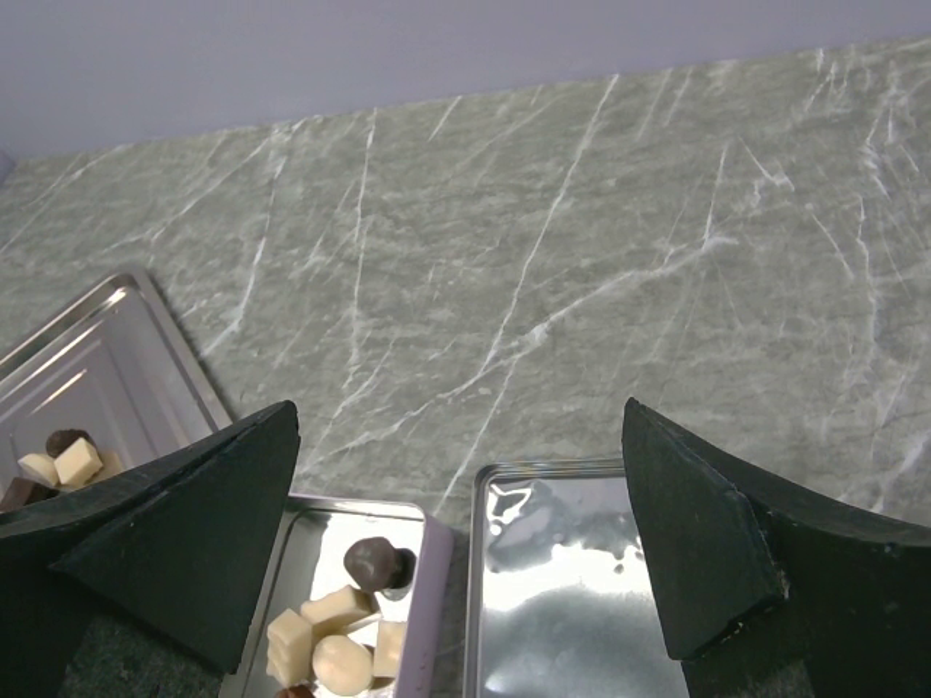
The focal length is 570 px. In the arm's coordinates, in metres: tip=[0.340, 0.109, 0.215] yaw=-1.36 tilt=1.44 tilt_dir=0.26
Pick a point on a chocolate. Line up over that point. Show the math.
Chocolate: at (376, 566)
Where the gripper would land: (579, 567)
Gap right in the picture ~ -0.110 m
Gap up in the picture ~ 0.000 m
Picture right, in the arm's axes = (cos(yaw), sin(yaw)) = (cos(-1.36), sin(-1.36)) = (0.209, -0.978)
Picture up, in the arm's axes = (-sin(yaw), cos(yaw)) = (0.978, 0.209)
Move = gap right * picture right + gap up * picture up = -0.110 * (0.209, -0.978) + 0.000 * (0.978, 0.209) = (-0.023, 0.108) m
Goal = tip + move = (0.340, 0.109) + (-0.023, 0.108) = (0.317, 0.217) m
Distance to move = sqrt((-0.023)**2 + 0.108**2) = 0.110 m
Lined up before moving (within 0.02 m)? 0.110 >= 0.02, so no
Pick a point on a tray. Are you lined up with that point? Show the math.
Tray: at (563, 621)
Where the gripper would land: (579, 567)
Gap right in the picture ~ -0.010 m
Gap up in the picture ~ -0.028 m
Picture right, in the arm's axes = (cos(yaw), sin(yaw)) = (cos(-1.36), sin(-1.36)) = (0.209, -0.978)
Picture up, in the arm's axes = (-sin(yaw), cos(yaw)) = (0.978, 0.209)
Move = gap right * picture right + gap up * picture up = -0.010 * (0.209, -0.978) + (-0.028) * (0.978, 0.209) = (-0.029, 0.004) m
Goal = tip + move = (0.340, 0.109) + (-0.029, 0.004) = (0.311, 0.113) m
Distance to move = sqrt((-0.029)**2 + 0.004**2) = 0.029 m
Lined up (within 0.02 m)? 0.029 >= 0.02, so no
